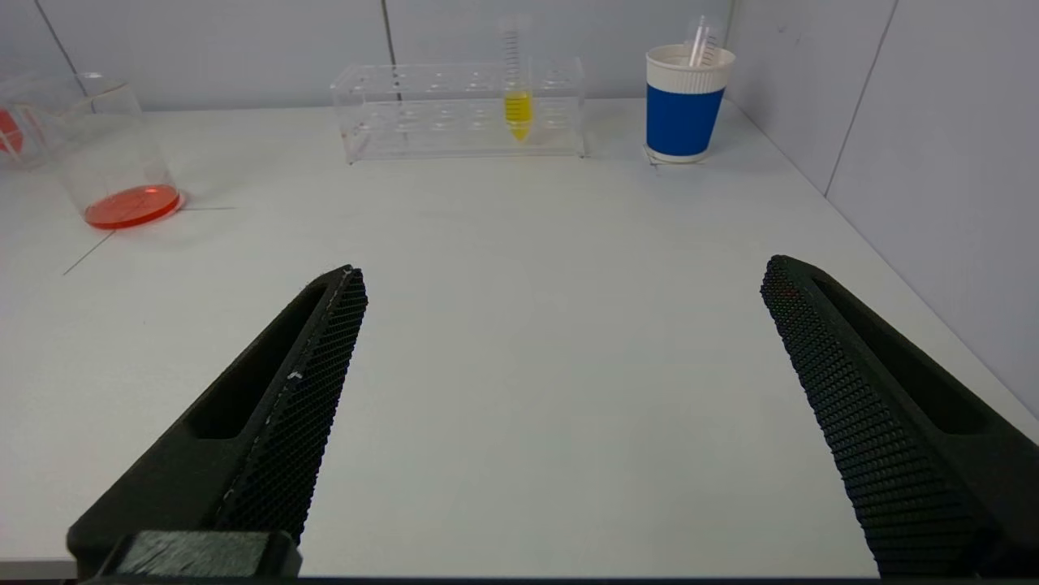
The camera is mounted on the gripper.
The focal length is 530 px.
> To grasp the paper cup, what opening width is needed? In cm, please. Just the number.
6.3
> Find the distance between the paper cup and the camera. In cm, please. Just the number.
45.2
